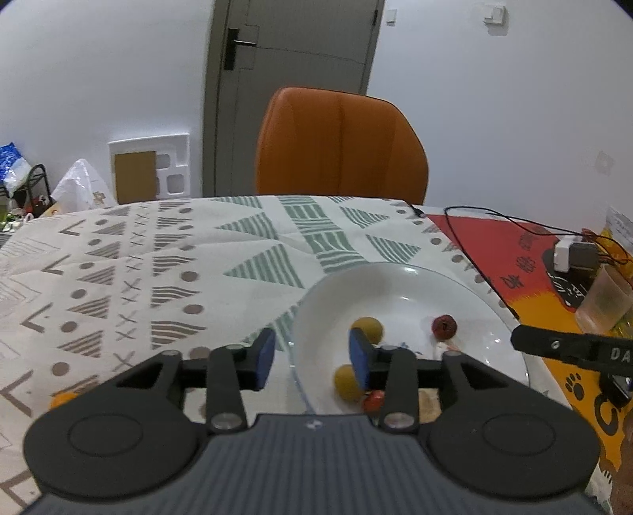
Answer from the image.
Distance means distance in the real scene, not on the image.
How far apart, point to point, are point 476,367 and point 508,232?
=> About 57.3 cm.
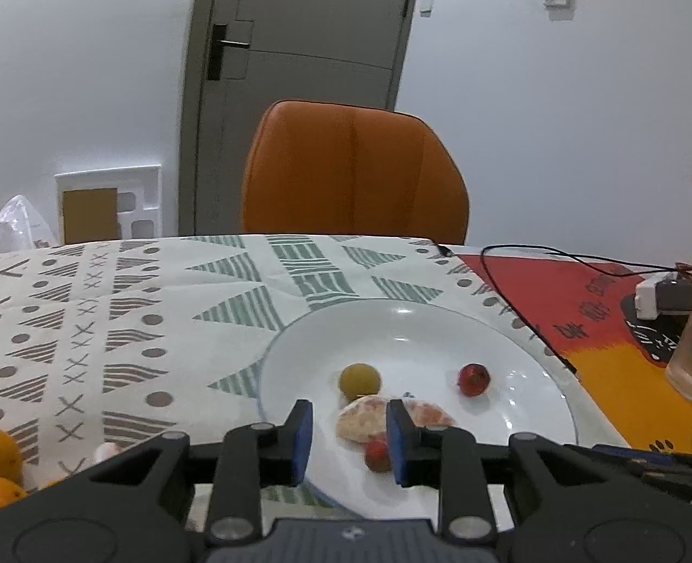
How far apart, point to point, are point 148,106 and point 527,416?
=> About 159.2 cm.
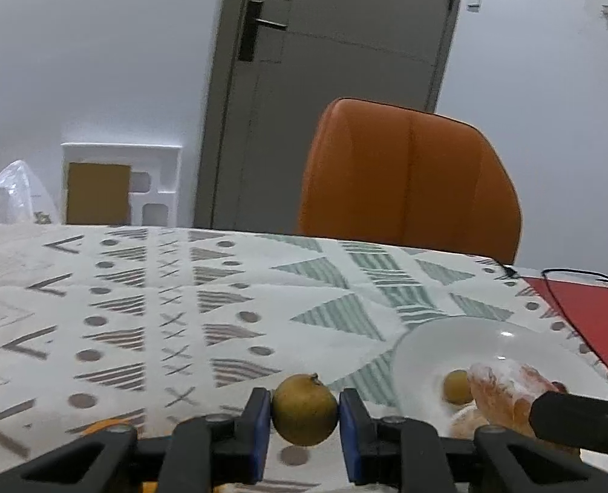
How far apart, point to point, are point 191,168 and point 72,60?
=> About 62.8 cm.
